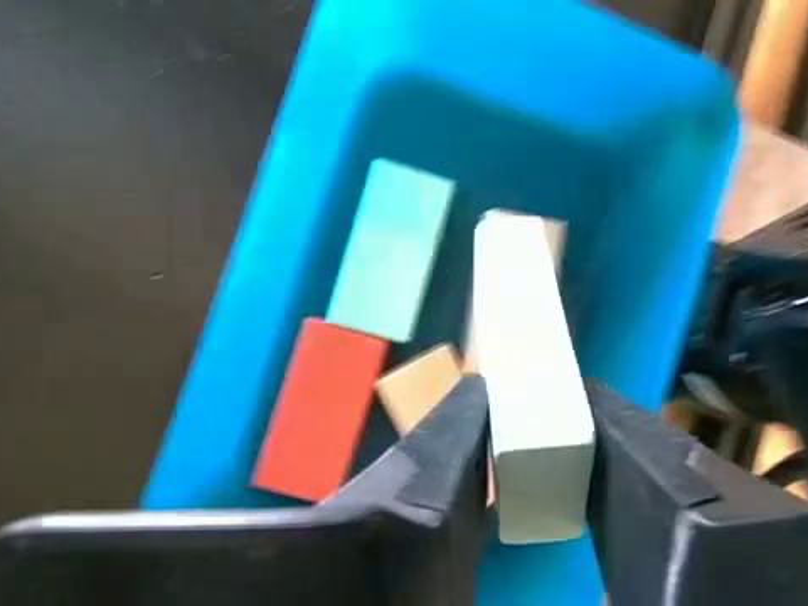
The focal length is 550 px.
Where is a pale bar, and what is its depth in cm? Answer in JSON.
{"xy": [529, 371], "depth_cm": 9.3}
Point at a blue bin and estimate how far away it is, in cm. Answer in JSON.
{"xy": [288, 219], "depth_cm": 19.2}
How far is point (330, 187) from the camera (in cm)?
20.7
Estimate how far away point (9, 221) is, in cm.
18.9
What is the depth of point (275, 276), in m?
0.194
